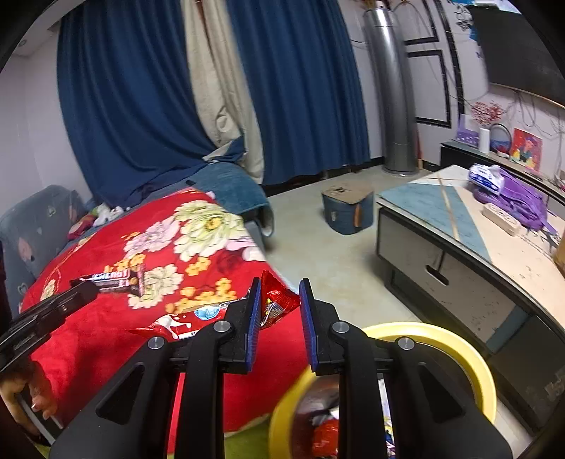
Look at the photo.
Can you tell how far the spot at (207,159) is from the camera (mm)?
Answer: 1518 millimetres
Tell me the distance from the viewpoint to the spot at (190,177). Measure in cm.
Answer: 135.1 centimetres
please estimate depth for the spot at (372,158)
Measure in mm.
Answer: 2136 millimetres
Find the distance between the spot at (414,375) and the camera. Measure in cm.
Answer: 4.7 centimetres
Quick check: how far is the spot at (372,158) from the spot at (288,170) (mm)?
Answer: 985 millimetres
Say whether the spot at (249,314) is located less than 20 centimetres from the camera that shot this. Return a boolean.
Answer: True
